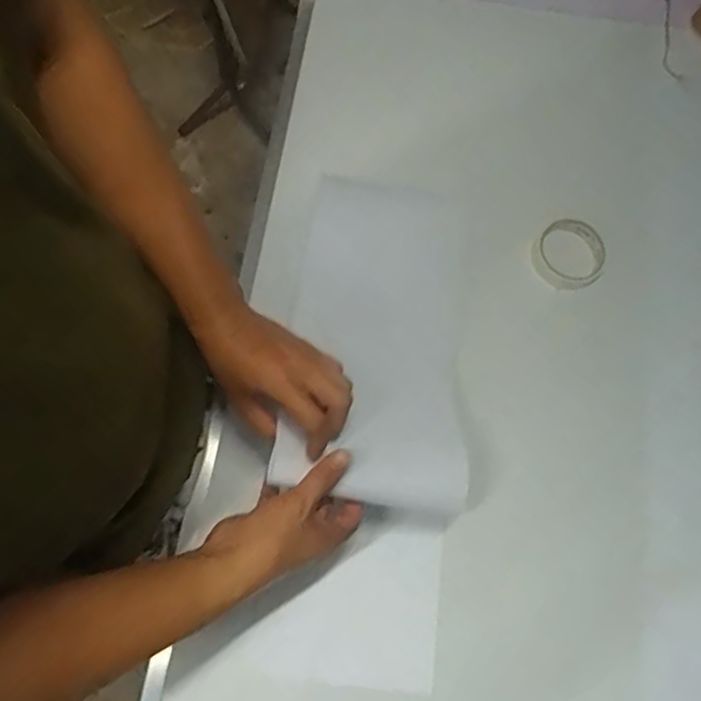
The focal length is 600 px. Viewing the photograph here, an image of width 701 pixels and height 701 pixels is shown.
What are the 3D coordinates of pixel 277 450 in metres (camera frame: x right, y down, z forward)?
(-0.063, 0.086, 0.514)

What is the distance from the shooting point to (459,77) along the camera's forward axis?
0.890m

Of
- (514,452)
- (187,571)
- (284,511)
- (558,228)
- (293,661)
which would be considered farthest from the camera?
(514,452)

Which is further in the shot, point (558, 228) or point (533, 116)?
point (533, 116)

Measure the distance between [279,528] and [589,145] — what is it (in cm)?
75.0

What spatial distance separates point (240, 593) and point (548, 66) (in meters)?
0.812

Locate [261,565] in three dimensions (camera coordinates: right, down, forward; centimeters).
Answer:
(-6.5, 15.8, 44.0)

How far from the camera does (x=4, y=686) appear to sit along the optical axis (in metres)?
0.329

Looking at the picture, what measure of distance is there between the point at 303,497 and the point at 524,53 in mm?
723

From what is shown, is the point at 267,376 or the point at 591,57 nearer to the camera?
the point at 267,376

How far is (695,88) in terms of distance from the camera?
2.738ft

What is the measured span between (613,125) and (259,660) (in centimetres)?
86.1

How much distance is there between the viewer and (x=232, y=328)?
0.492 m

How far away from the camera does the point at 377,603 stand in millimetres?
671

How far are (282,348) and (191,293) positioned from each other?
0.085 m

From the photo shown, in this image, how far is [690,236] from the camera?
100.2 centimetres

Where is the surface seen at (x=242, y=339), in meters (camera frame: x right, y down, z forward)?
(-0.089, -0.009, 0.492)

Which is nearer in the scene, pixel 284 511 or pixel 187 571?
pixel 187 571

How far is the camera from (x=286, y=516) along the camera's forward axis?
463 millimetres

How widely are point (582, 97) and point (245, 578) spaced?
0.806 metres

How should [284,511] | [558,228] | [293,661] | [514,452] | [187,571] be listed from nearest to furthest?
[187,571], [284,511], [293,661], [558,228], [514,452]

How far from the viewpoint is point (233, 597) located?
0.423 meters

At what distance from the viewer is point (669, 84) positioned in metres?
0.858
